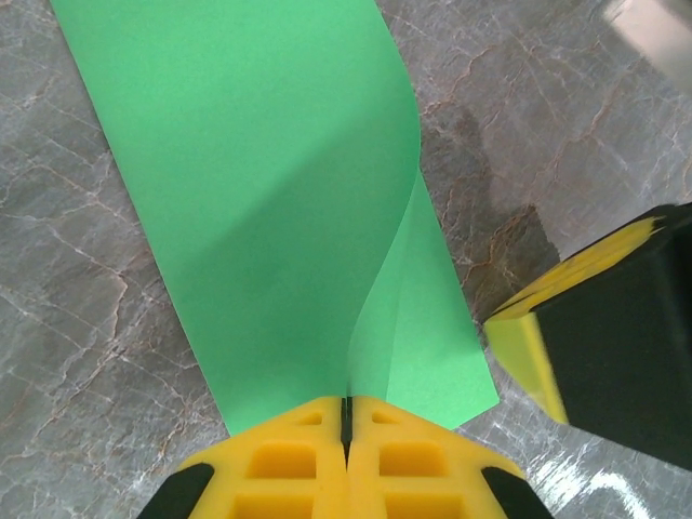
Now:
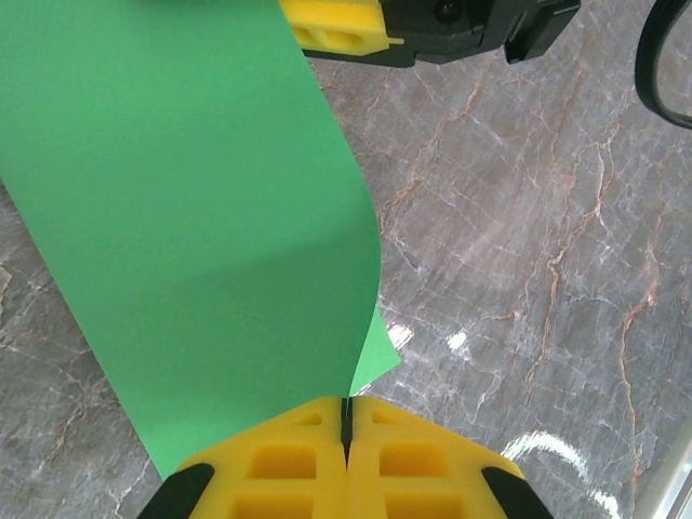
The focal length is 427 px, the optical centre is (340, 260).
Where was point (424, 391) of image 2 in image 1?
[522, 436]
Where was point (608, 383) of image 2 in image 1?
out of view
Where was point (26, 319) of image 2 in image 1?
[138, 330]
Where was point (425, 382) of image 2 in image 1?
[523, 425]
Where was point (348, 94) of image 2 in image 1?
[466, 110]
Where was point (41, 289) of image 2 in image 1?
[153, 301]
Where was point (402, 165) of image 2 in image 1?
[517, 190]
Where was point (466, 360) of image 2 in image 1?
hidden
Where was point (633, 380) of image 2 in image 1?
out of view
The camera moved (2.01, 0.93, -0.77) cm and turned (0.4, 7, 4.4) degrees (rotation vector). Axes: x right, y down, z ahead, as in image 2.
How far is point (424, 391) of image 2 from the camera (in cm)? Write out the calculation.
Same point in image 1: (522, 436)
Lens distortion: small
Corrected for the turn = (522, 436) rotated by (-0.4, -7, -4.4) degrees = (476, 420)
Parallax in x = 476 - 424 = 52 px
Pixels from centre = 476 - 340 = 136 px
Depth = (focal length * move right - pixels from centre * move ahead) / parallax = (427 * 2.01 - 136 * (-0.77)) / 52 = (858.27 - (-104.72)) / 52 = 962.99 / 52 = 18.5 cm
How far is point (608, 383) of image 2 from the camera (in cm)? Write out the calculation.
Same point in image 1: out of view, so can't triangulate
Depth: about 22.9 cm
